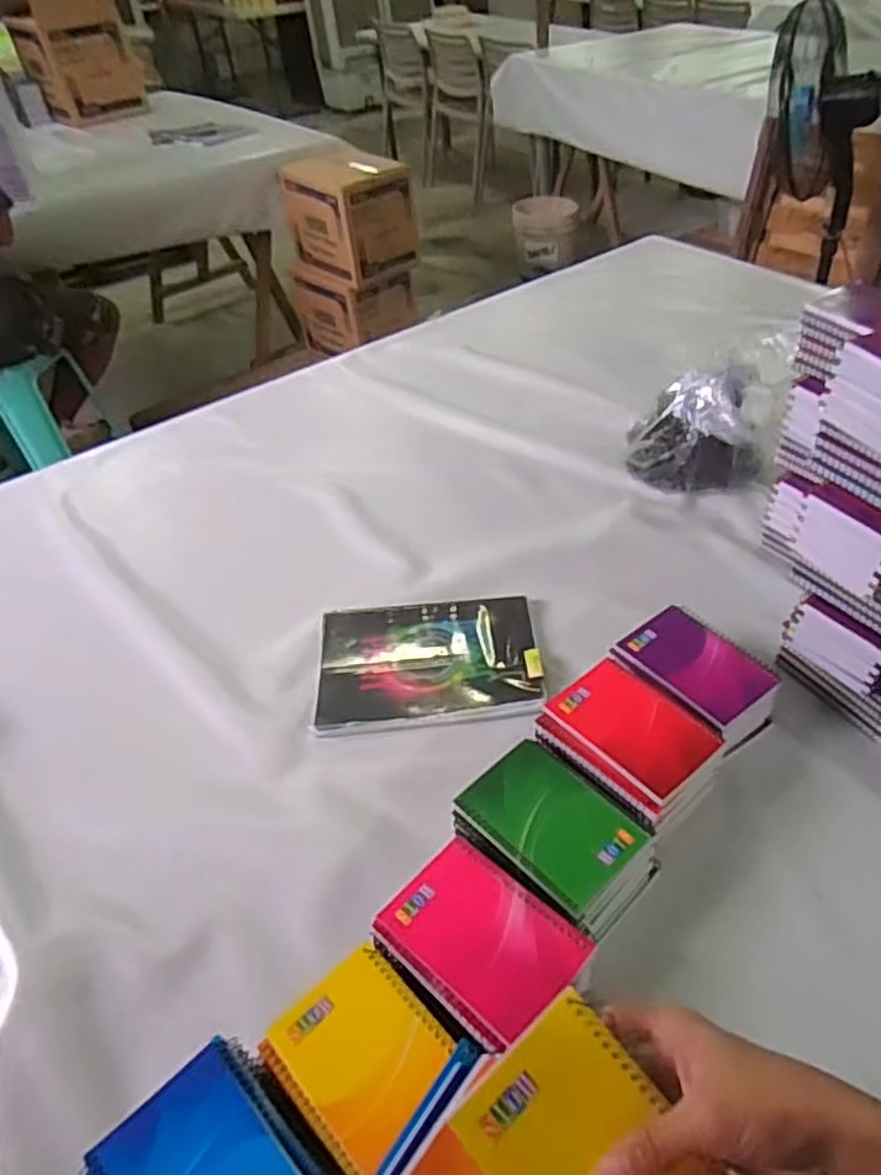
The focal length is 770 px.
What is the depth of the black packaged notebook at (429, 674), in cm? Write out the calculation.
Opposite edges: (317, 675), (541, 652)
Actual size ≈ 23.1 cm
Apparent size = sqrt((541 - 317)^2 + (675 - 652)^2) = 225 px
Distance = focal length * actual size / apparent size = 770 * 23.1 / 225 = 79.1 cm
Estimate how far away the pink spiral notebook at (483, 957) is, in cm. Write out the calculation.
Opposite edges: (416, 873), (548, 1005)
Actual size ≈ 12.8 cm
Apparent size = sqrt((548 - 416)^2 + (1005 - 873)^2) = 187 px
Distance = focal length * actual size / apparent size = 770 * 12.8 / 187 = 52.7 cm
